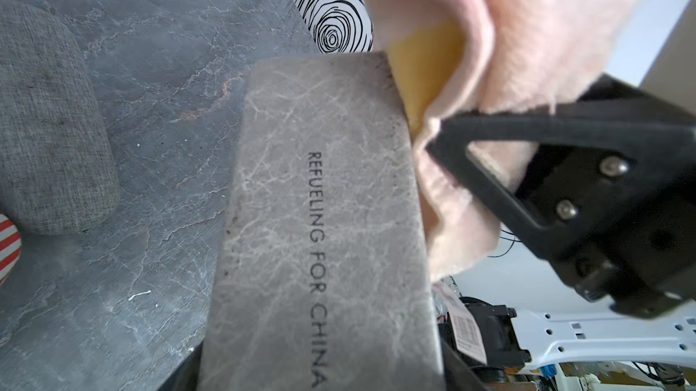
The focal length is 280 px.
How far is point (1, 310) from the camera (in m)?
0.159
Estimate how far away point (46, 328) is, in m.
0.170
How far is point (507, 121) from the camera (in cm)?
10.0
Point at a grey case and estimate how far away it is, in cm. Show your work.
Location: (40, 120)
Edge pixels: (9, 0), (69, 232)
Span in the image = sqrt((69 - 9)**2 + (232 - 0)**2) = 240 px
True span ~ 15.9 cm
Distance from the camera = focal length * true span / span in the image = 280 * 15.9 / 240 = 18.6 cm
